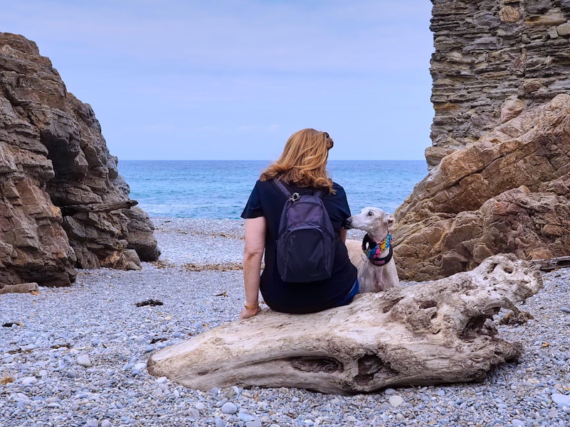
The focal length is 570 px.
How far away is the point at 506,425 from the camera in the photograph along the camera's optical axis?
3.83 metres

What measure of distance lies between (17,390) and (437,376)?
3.35 meters

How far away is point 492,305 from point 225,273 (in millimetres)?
10497

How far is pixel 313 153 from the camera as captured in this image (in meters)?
4.84

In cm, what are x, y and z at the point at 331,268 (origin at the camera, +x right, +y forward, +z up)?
(37, 454, -44)

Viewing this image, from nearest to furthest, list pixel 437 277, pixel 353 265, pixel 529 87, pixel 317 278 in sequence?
pixel 317 278, pixel 353 265, pixel 437 277, pixel 529 87

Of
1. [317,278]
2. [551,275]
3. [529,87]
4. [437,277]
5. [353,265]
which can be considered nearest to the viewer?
[317,278]

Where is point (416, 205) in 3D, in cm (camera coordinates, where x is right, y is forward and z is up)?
(249, 1070, 15)

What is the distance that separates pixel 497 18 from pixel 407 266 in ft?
28.3

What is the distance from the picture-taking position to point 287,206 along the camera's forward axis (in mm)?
4562

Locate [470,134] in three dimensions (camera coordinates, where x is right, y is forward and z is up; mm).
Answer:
(4997, 15227, 2131)

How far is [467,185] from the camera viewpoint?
9.90 m

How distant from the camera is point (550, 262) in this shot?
806 cm

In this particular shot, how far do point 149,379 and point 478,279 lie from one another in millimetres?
2921

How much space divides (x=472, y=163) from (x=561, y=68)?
5.98 meters

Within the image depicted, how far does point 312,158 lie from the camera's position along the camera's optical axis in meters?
4.80

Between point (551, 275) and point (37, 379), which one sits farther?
point (551, 275)

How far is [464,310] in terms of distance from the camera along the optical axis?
4490 mm

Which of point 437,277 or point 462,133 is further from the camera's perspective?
point 462,133

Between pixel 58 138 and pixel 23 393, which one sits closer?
pixel 23 393

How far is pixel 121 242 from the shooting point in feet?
45.0

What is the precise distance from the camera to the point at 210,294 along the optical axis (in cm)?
1064

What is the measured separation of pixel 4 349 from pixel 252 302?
2733mm
